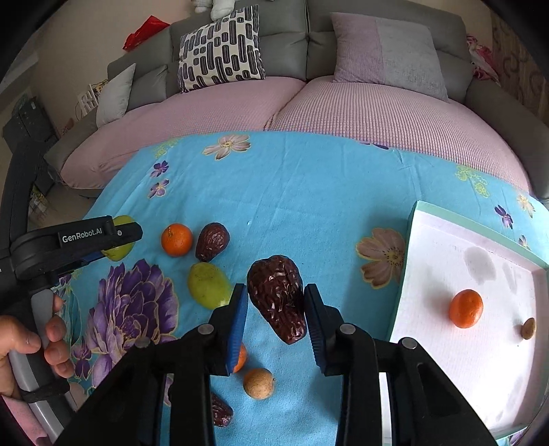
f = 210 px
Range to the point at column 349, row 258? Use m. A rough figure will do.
around 0.20 m

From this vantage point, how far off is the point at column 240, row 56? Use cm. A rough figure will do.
around 57 cm

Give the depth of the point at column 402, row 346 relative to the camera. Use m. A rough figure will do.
around 0.06 m

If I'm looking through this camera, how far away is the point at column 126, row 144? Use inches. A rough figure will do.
around 22 in

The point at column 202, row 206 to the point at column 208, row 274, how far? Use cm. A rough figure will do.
around 12 cm

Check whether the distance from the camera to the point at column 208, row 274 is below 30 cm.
yes

